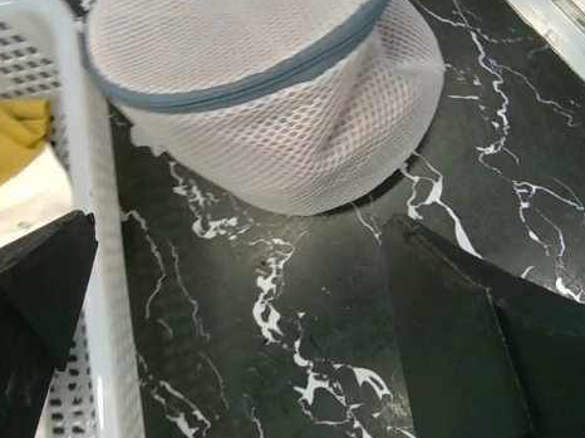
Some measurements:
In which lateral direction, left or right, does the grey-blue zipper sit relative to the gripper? Right.
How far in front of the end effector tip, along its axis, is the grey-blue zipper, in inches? 3.6 in.
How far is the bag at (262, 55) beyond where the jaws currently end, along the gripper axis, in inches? 4.0 in.
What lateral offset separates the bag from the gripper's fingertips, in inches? Right 0.4 in.
